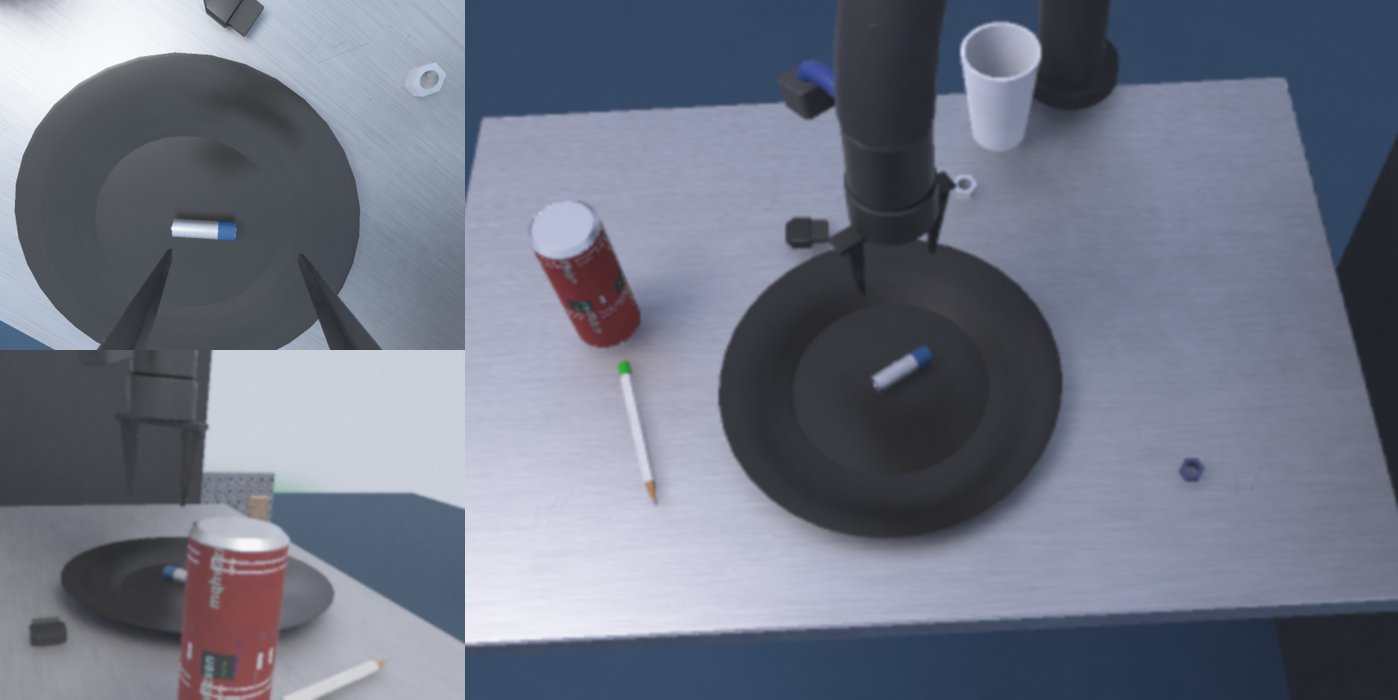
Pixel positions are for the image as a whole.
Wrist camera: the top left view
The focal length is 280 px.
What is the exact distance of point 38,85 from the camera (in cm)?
19.8

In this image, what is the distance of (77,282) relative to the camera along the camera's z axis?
0.762 feet

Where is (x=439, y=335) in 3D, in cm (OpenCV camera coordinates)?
(19.2, 14.9, 26.8)

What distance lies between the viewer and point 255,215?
226 mm

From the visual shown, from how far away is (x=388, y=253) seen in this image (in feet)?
0.80

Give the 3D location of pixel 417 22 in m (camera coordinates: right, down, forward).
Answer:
(0.125, -0.104, 0.192)

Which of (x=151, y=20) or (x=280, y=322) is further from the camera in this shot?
(x=280, y=322)

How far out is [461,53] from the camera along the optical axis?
0.652 ft

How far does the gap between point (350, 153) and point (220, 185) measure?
0.10 m

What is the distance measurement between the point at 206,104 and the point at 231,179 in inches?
2.42

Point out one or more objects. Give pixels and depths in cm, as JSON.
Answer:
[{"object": "plug", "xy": [232, 3], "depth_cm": 17.6}, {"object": "battery", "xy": [204, 229], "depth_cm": 21.4}, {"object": "nut", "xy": [432, 81], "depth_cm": 19.9}, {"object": "plate", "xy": [187, 167], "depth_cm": 21.4}]

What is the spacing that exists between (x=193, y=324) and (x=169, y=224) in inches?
3.88

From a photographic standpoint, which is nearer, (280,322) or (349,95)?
(349,95)

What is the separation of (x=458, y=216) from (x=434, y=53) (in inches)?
5.17

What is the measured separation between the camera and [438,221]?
0.771ft

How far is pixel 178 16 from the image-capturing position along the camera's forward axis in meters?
0.19

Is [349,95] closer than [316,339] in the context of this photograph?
Yes

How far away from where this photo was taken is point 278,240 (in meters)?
0.23
